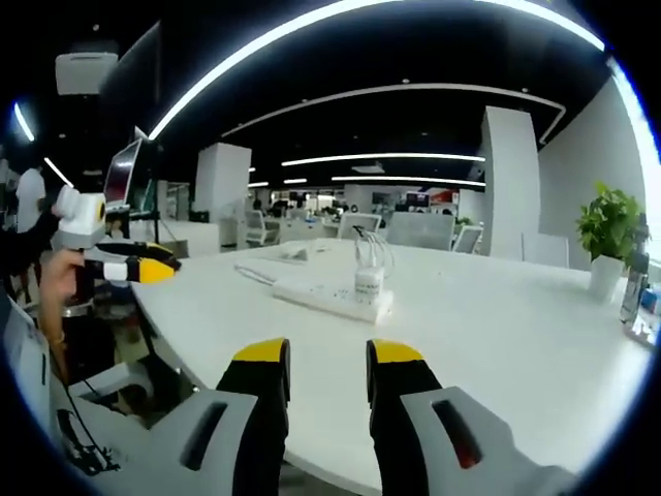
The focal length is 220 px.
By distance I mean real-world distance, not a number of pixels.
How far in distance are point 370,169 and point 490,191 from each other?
270.8 cm

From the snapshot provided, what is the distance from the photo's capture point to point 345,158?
443.5 centimetres

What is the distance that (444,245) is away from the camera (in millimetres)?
1215

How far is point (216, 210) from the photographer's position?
161.85 inches

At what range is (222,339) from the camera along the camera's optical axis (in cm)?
23.2

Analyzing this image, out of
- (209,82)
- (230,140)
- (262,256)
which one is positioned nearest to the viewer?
(262,256)

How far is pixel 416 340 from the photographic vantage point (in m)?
0.257

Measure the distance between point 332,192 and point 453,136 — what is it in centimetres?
286.3

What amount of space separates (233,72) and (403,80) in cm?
223.5

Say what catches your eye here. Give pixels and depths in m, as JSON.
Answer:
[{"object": "white charger", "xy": [367, 280], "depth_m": 0.339}, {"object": "strip", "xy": [329, 297], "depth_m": 0.362}]

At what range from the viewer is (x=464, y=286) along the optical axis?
0.485m

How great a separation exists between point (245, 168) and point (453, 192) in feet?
15.227

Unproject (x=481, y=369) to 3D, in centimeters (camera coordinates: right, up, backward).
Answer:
(17.5, -14.0, -17.5)

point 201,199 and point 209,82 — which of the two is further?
point 201,199

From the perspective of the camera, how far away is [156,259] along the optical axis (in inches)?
10.34

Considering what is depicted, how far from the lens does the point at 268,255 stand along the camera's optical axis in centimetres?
77.1

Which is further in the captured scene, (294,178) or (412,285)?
(294,178)

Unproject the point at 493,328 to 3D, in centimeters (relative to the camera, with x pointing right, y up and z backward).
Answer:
(26.9, -13.3, -26.5)
